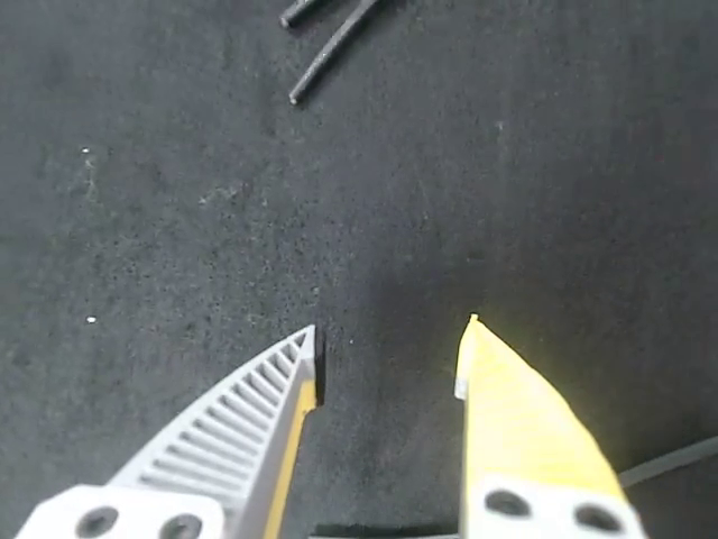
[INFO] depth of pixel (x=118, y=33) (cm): 15
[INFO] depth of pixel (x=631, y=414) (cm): 15
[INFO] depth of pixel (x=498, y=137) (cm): 15
